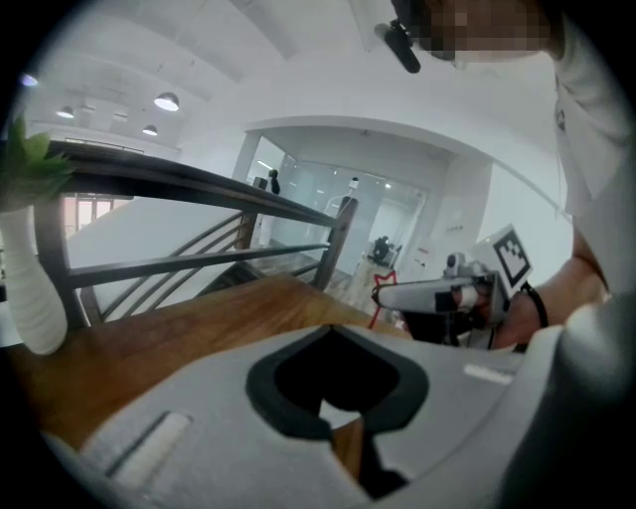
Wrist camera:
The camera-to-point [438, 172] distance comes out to 2.64 meters.
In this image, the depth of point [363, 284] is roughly 3.19 meters.
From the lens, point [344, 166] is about 3.43 meters away.
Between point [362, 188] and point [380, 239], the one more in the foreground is point [362, 188].
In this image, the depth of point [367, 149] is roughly 3.14 meters.
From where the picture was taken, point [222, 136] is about 2.62 meters away.
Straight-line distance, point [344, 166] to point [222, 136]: 3.08 meters.
